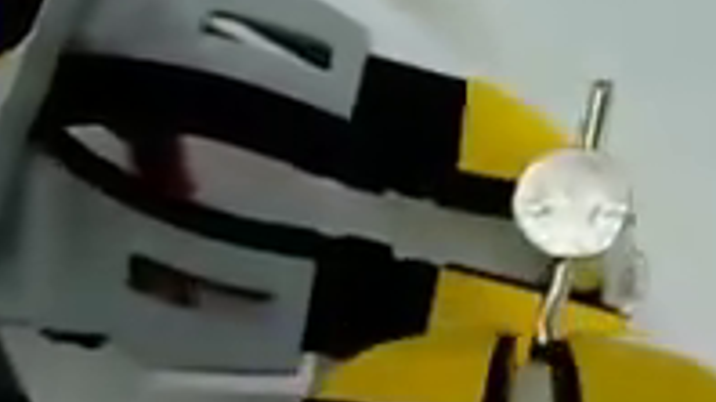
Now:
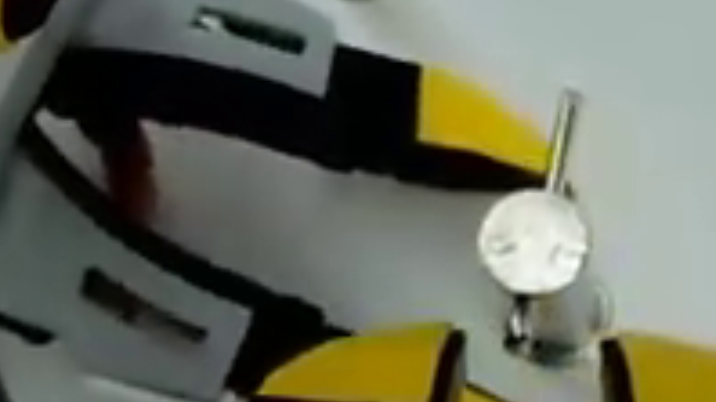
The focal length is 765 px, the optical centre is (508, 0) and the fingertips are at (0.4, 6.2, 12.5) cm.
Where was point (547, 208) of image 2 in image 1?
[585, 167]
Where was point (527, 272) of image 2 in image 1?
[565, 234]
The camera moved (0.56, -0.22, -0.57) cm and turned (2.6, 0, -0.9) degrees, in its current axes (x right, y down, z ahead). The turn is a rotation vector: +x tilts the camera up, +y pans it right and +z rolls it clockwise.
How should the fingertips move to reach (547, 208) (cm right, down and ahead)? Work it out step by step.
Same point in image 1: (585, 167)
Lens distortion: small
With the camera's turn undone = (585, 167) rotated by (-2.6, 0, 0.9) degrees = (583, 205)
Parallax in x = 583 − 547 = 36 px
Pixels from centre = 583 − 508 = 75 px
Depth = (focal length × move right − pixels from centre × move ahead) ÷ parallax = (765 × 0.56 − 75 × (-0.57)) ÷ 36 = (428.4 − (-42.75)) ÷ 36 = 471.15 ÷ 36 = 13.1 cm
Right of the camera = (x − centre x) × depth ÷ focal length = (547 − 508) × 13.1 ÷ 765 = 0.7 cm
Down from the camera = (y − centre y) × depth ÷ focal length = (208 − 0) × 13.1 ÷ 765 = 3.6 cm
From the fingertips = (right, down, depth) − fingertips = (0.7, 3.6, 13.1) − (0.4, 6.2, 12.5) = (0.3, -2.6, 0.6) cm
Would the fingertips close on that exact spot? no
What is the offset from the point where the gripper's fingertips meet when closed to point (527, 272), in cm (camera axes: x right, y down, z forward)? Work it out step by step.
Same point in image 1: (565, 234)
Lens distortion: small
With the camera's turn undone = (565, 234) rotated by (-2.6, 0, 0.9) degrees = (562, 273)
Parallax in x = 562 − 527 = 35 px
Pixels from centre = 562 − 508 = 54 px
Depth = (focal length × move right − pixels from centre × move ahead) ÷ parallax = (765 × 0.56 − 54 × (-0.57)) ÷ 35 = (428.4 − (-30.78)) ÷ 35 = 459.18 ÷ 35 = 13.1 cm
Right of the camera ≈ 0.3 cm
Down from the camera ≈ 4.9 cm
From the fingertips = (right, down, depth) − fingertips = (0.3, 4.9, 13.1) − (0.4, 6.2, 12.5) = (-0.1, -1.3, 0.6) cm
Would the fingertips close on that exact spot? maybe
